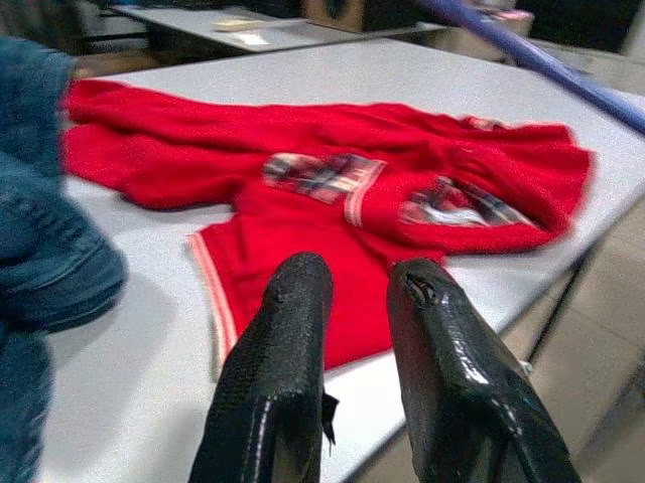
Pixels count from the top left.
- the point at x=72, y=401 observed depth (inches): 8.0
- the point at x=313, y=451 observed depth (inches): 2.5
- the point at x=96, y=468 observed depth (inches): 7.0
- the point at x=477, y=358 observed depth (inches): 2.3
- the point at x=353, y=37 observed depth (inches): 40.2
